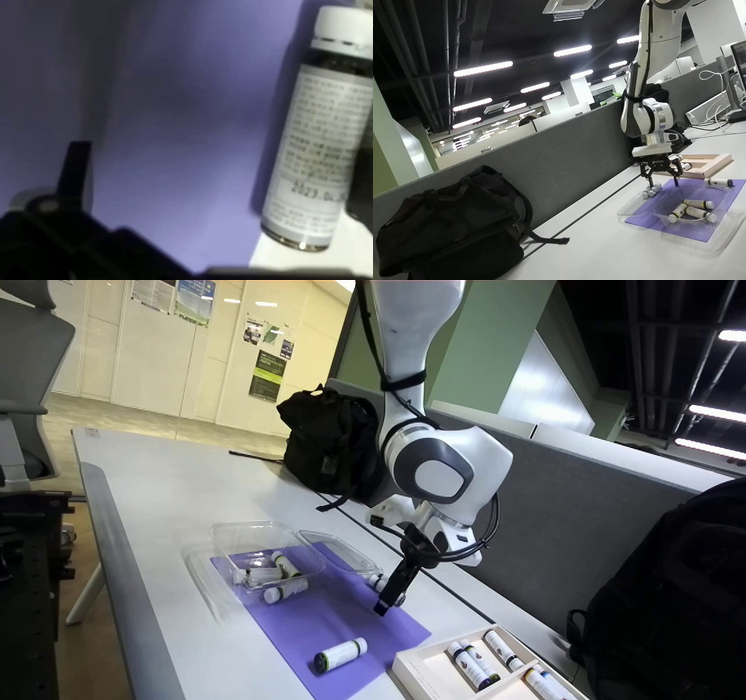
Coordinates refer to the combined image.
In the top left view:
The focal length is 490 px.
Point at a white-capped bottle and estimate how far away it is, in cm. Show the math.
Pixel: (320, 146)
Edge pixels: (291, 247), (358, 8)
Apparent span = √((358 − 291)² + (247 − 8)²) = 248 px
True span ≈ 8.1 cm
Depth = focal length × true span ÷ apparent span = 490 × 8.1 ÷ 248 = 16.0 cm
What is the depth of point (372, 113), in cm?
16.2
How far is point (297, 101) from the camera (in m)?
0.16
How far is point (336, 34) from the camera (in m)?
0.16
